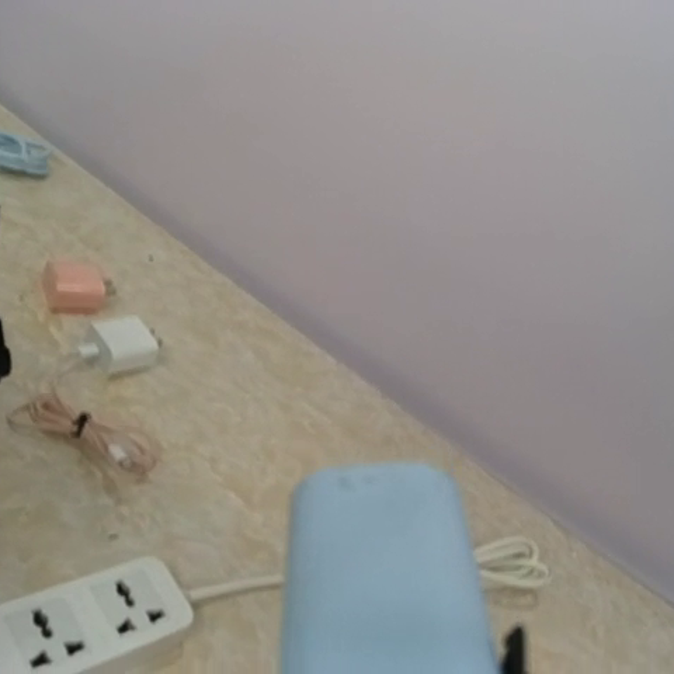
Q: Gust hitting the white adapter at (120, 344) on its centre-facing side: would it move right or left in the photo? Answer in JSON.
A: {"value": "left"}
Q: Suppose a sound pulse were emitted from the camera. Which would it hit sooner, the white adapter or the white power strip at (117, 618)? Answer in JSON.
A: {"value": "the white power strip"}
Q: If this image were projected onto a see-through screen, is the white power strip on the left or right for viewers on the projector's side? Answer in JSON.
A: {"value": "left"}
